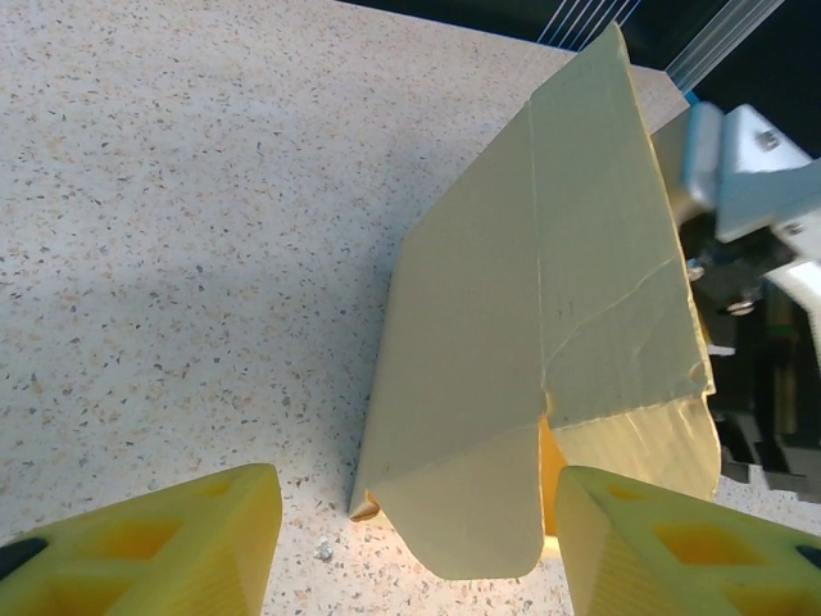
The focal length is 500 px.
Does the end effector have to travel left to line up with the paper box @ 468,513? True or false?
False
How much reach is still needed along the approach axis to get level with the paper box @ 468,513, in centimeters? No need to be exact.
About 5 cm.
